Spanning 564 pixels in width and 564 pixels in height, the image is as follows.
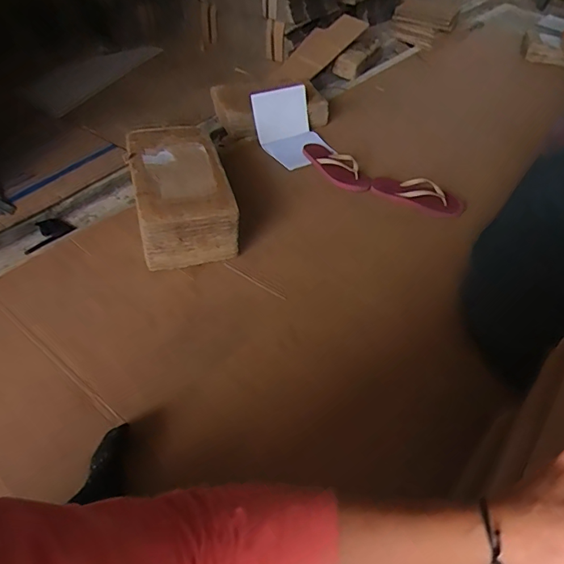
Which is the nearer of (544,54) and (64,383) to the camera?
(64,383)

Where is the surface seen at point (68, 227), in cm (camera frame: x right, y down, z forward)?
(-53.9, -13.7, 113.5)

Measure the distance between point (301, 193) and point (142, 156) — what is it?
444 mm

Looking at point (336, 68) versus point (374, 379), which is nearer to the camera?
point (374, 379)

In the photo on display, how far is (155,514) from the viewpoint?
28.6 centimetres

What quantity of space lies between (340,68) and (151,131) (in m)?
1.025

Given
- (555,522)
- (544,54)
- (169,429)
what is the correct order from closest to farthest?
1. (555,522)
2. (169,429)
3. (544,54)

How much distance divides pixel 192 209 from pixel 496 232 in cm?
63.9

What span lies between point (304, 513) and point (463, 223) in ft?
3.533

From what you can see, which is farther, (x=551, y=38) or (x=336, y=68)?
(x=551, y=38)

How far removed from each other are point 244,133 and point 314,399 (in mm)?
899

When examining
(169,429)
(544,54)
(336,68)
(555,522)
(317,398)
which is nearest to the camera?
(555,522)

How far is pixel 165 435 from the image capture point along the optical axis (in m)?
0.776

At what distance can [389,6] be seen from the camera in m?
2.232

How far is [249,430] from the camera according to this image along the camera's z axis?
0.836 metres

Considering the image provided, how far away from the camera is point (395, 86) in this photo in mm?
1678

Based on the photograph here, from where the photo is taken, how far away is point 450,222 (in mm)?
1224

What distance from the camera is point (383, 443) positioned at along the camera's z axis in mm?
885

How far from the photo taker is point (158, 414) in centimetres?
78.2

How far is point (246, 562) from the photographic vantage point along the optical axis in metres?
0.291

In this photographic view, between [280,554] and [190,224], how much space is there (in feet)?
2.509

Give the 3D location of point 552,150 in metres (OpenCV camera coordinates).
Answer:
(0.495, -0.241, 0.824)

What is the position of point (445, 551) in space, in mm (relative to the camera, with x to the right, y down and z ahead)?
(105, 173, 288)
